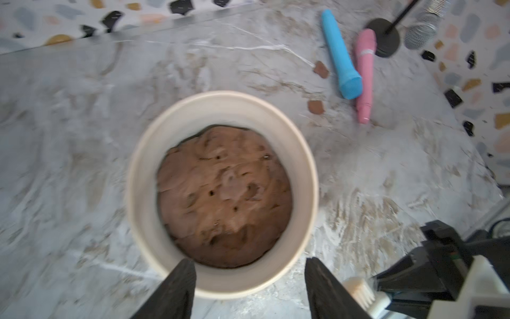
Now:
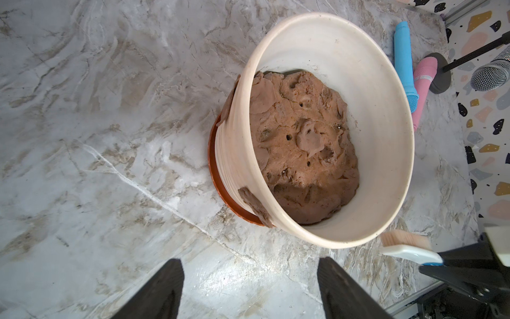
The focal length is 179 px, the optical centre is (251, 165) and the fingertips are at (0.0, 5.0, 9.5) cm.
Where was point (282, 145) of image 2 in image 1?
[205, 203]
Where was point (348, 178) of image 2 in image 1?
[280, 205]
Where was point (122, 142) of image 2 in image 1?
[96, 236]
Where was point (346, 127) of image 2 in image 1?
[273, 153]
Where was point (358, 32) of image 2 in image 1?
[230, 95]
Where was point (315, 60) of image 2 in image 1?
[215, 117]
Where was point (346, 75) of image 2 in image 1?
[247, 118]
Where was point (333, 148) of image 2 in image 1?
[259, 183]
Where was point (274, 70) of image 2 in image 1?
[187, 137]
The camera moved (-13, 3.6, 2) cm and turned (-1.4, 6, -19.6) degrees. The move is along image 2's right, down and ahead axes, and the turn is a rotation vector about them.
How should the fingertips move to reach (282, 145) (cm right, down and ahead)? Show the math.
Same point in image 1: (205, 203)
Lens distortion: small
Corrected for the turn = (205, 203) rotated by (1.4, -6, 19.6) degrees = (175, 178)
Shift in x = 175 - 282 = -107 px
Pixels from centre = 175 - 251 = -76 px
Depth = (focal length * move right - pixels from centre * move ahead) / shift = (179 * (-13) - (-76) * 2) / (-107) = (-2327 - (-152)) / (-107) = -2175 / (-107) = 20.3 cm
Right of the camera = (x - centre x) * depth / focal length = (282 - 251) * 20.3 / 179 = 3.5 cm
Down from the camera = (y - centre y) * depth / focal length = (145 - 165) * 20.3 / 179 = -2.3 cm
From the fingertips = (right, down, depth) - fingertips = (3.5, -2.3, 20.3) - (0.0, 5.0, 9.5) = (3.5, -7.3, 10.8) cm
Would the fingertips close on that exact spot? no
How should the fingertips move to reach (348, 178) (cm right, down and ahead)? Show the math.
Same point in image 1: (280, 205)
Lens distortion: small
Corrected for the turn = (280, 205) rotated by (1.4, -6, 19.6) degrees = (247, 204)
Shift in x = 247 - 348 = -101 px
Pixels from centre = 247 - 251 = -4 px
Depth = (focal length * move right - pixels from centre * move ahead) / shift = (179 * (-13) - (-4) * 2) / (-101) = (-2327 - (-8)) / (-101) = -2319 / (-101) = 23.0 cm
Right of the camera ~ 12.5 cm
Down from the camera ~ 1.5 cm
From the fingertips = (right, down, depth) - fingertips = (12.5, 1.5, 23.0) - (0.0, 5.0, 9.5) = (12.5, -3.5, 13.5) cm
Would the fingertips close on that exact spot? no
